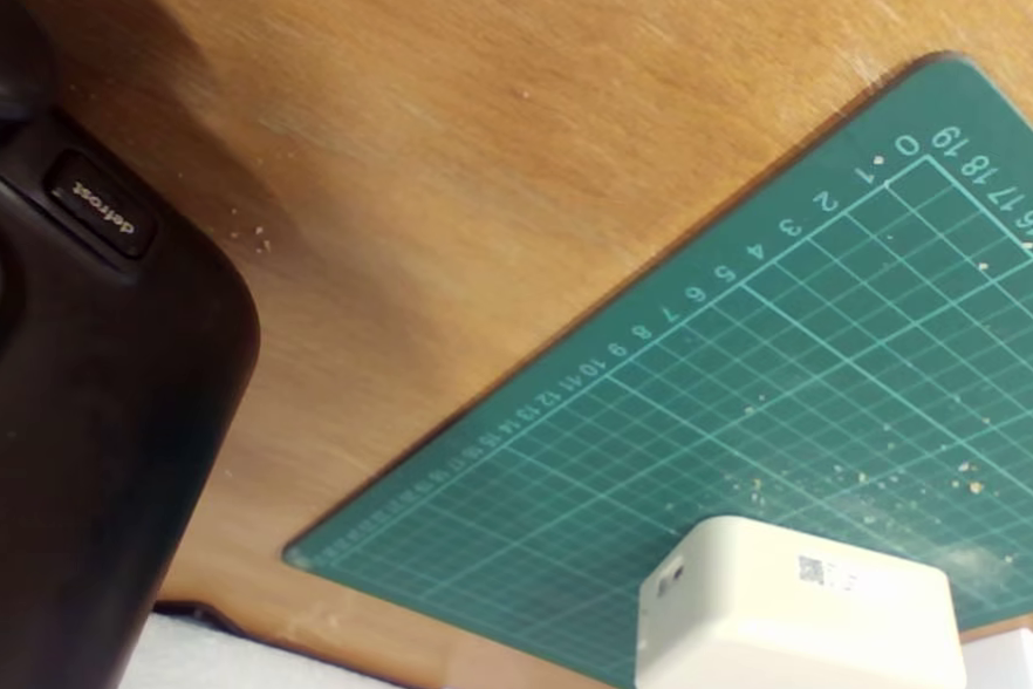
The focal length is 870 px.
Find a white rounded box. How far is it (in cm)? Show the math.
Position in the image: (794, 623)
Edges: (639, 597), (962, 667)
Span in the image = √((962 - 639)² + (667 - 597)²) = 330 px
True span ≈ 15.9 cm
Depth = focal length · true span / span in the image = 870 · 15.9 / 330 = 41.9 cm
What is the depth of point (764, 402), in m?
0.348
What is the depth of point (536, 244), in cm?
29.7
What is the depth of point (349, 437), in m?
0.402
